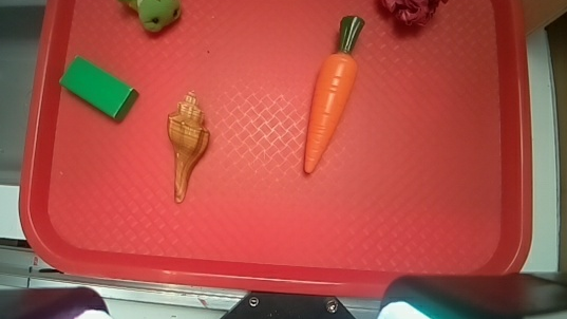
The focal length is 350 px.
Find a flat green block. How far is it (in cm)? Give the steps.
Position in the image: (97, 88)
Opposite edges: (68, 69), (130, 108)
Apparent size = √((130 - 68)² + (108 - 69)²) = 73 px
Physical size ≈ 6.4 cm
Depth = focal length × physical size / apparent size = 350 × 6.4 / 73 = 30.7 cm
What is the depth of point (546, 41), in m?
0.292
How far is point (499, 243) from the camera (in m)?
0.276
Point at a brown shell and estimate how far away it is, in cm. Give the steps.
Position in the image: (187, 142)
Opposite edges: (173, 148), (207, 144)
Apparent size = √((207 - 173)² + (148 - 144)²) = 34 px
Physical size ≈ 2.7 cm
Depth = focal length × physical size / apparent size = 350 × 2.7 / 34 = 27.8 cm
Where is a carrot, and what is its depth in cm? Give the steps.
Position in the image: (329, 99)
Opposite edges: (305, 171), (357, 16)
Apparent size = √((357 - 305)² + (171 - 16)²) = 163 px
Physical size ≈ 13.1 cm
Depth = focal length × physical size / apparent size = 350 × 13.1 / 163 = 28.1 cm
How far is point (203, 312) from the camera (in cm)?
28.4
